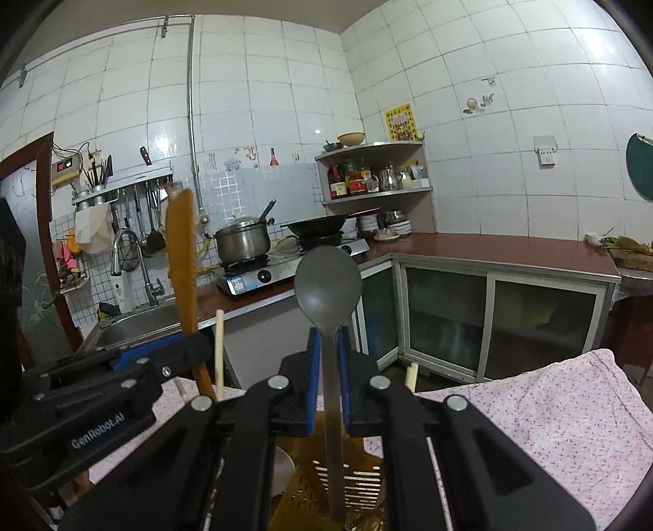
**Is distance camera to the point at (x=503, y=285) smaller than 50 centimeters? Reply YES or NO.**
NO

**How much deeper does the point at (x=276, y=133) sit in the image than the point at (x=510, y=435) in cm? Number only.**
124.7

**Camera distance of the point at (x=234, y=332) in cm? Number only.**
88.6

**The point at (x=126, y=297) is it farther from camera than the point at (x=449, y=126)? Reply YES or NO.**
NO

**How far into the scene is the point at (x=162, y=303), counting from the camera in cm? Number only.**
103.1

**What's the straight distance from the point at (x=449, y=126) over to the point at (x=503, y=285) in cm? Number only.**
108.4

